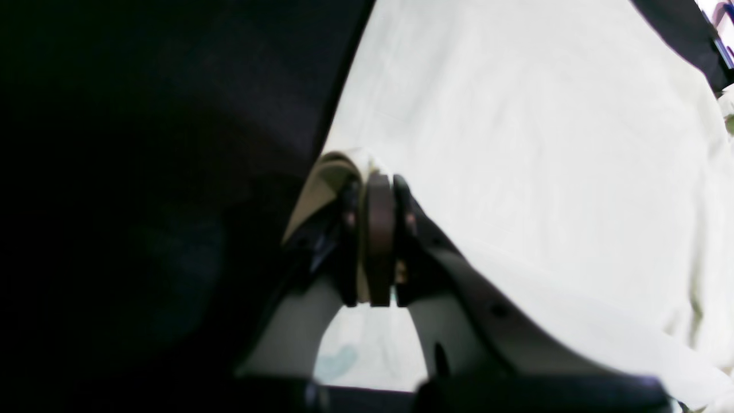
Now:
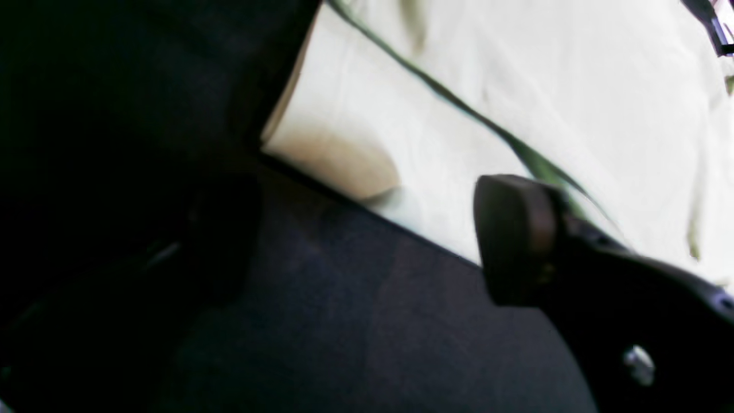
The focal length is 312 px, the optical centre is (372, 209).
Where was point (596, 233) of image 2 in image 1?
on the gripper
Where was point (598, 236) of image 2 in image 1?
on the gripper
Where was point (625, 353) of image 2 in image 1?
on the gripper
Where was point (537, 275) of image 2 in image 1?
on the gripper
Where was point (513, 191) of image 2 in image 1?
on the gripper
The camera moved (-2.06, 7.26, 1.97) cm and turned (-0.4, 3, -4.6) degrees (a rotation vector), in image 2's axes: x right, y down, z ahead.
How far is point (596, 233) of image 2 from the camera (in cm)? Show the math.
Match in image 1: it moves with the camera, so can't triangulate
Depth by eye ~ 6.2 cm
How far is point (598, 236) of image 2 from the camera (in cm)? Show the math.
Match in image 1: it moves with the camera, so can't triangulate
Depth by eye ~ 6.1 cm
